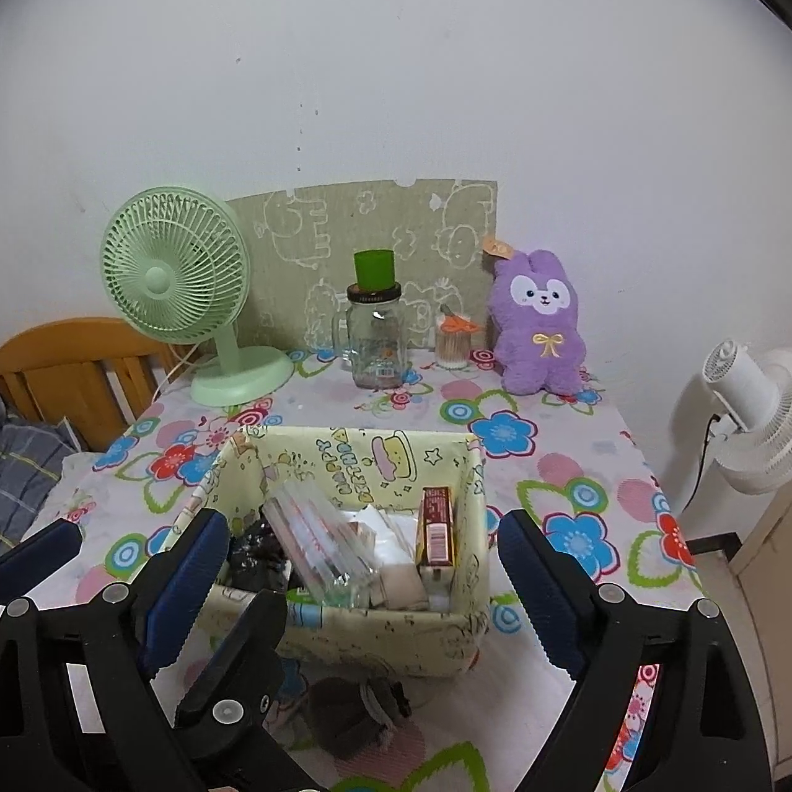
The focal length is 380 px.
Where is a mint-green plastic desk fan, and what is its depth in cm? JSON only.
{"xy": [173, 256], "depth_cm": 37.1}
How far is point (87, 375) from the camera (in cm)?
75.3
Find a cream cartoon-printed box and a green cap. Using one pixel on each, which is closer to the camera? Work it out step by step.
Cream cartoon-printed box: at (359, 466), depth ≈ 30.0 cm
Green cap: at (373, 264), depth ≈ 44.8 cm
Depths: 30.0 < 44.8
Closer: cream cartoon-printed box
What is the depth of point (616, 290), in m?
0.515
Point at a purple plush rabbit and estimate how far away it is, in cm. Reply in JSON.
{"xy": [532, 300], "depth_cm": 46.7}
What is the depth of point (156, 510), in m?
0.363
